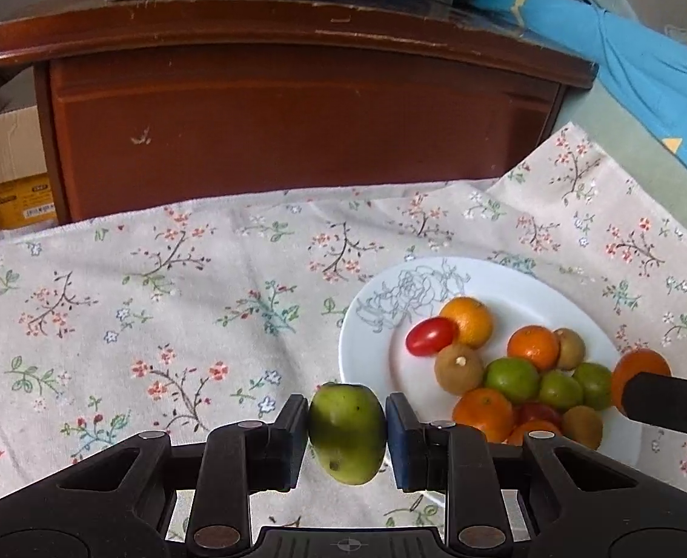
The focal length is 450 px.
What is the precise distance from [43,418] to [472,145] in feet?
1.274

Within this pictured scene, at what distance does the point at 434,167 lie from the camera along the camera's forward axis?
39.1 centimetres

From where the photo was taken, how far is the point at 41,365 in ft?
0.697

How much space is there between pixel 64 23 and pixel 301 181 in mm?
216

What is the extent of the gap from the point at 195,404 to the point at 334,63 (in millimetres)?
235

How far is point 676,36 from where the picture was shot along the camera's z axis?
0.695 meters

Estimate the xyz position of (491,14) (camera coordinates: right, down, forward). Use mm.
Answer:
(176, -323, 461)

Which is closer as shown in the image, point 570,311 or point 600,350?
point 600,350

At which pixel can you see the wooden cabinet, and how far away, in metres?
(288, 120), 0.309 metres

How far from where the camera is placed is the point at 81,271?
0.266 meters

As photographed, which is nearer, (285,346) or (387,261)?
(285,346)

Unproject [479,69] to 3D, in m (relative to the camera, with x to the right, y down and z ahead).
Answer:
(0.109, -0.171, 0.329)

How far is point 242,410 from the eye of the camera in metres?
0.219

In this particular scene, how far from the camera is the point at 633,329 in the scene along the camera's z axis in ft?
1.050

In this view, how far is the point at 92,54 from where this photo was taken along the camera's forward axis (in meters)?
0.221

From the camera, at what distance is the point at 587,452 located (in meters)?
0.083

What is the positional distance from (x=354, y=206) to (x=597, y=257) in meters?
0.227

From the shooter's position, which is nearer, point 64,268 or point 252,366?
point 252,366
